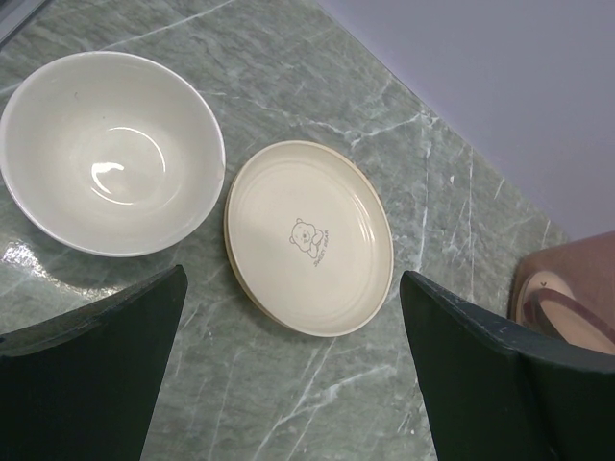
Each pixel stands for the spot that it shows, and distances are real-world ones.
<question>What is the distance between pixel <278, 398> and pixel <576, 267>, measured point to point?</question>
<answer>About 0.450 m</answer>
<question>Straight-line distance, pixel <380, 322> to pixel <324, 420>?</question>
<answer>About 0.124 m</answer>
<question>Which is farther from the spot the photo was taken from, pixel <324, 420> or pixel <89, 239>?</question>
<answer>Pixel <324, 420></answer>
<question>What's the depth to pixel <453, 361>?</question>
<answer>About 0.095 m</answer>
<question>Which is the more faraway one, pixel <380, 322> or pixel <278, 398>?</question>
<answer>Pixel <380, 322></answer>
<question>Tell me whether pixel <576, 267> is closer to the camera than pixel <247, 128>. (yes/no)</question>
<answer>No</answer>
